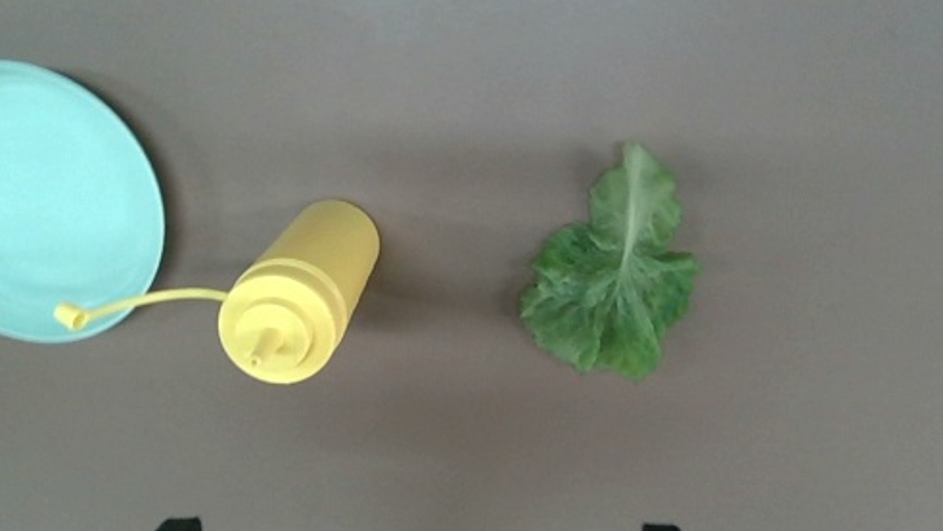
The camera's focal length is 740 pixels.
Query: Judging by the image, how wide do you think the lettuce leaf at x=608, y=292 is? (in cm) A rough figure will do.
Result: around 11 centimetres
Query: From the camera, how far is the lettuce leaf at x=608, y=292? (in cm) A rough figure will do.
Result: around 52 centimetres
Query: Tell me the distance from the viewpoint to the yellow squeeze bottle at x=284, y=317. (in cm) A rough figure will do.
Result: around 37 centimetres
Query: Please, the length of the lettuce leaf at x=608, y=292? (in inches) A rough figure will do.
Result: around 6 inches
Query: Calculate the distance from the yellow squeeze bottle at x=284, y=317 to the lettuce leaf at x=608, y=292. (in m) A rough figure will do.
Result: around 0.24 metres
